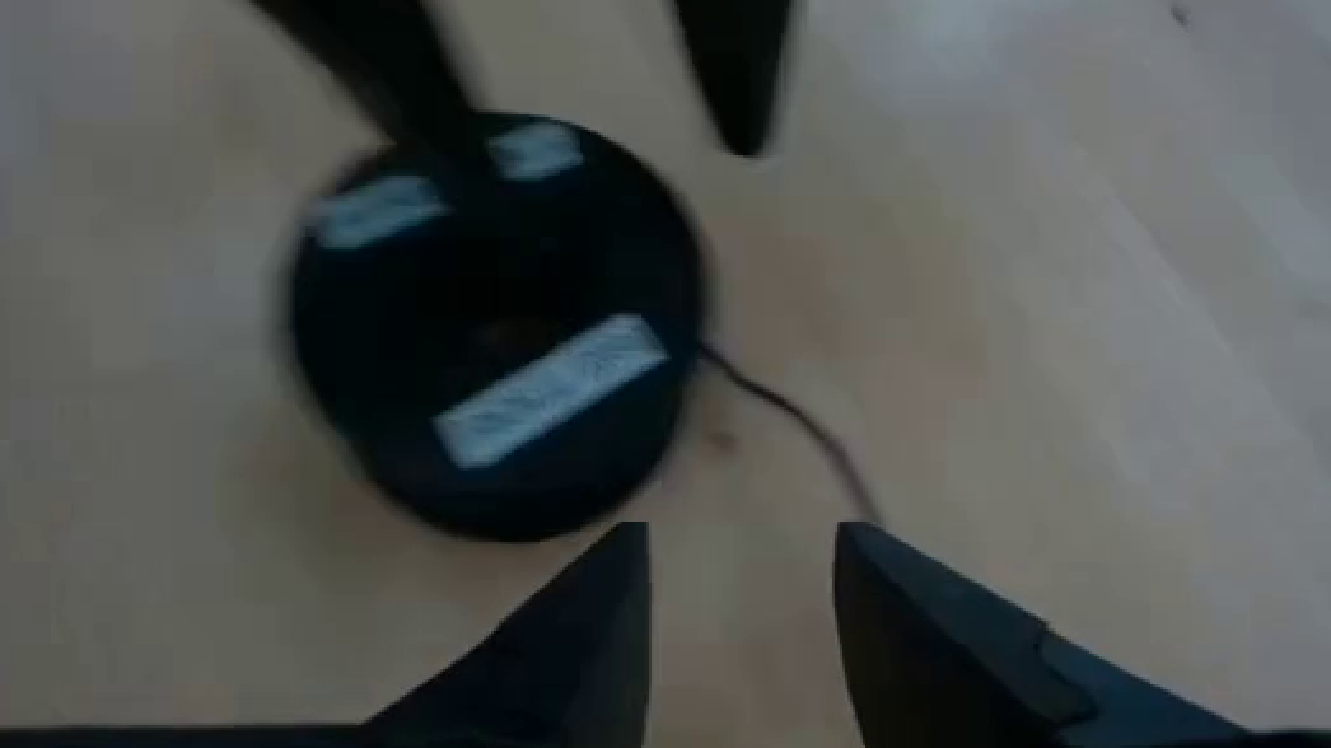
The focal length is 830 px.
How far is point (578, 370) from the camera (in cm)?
13.5
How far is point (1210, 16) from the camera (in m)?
0.23
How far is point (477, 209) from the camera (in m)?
0.14
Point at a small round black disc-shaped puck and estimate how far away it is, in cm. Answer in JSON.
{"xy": [494, 347], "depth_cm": 13.7}
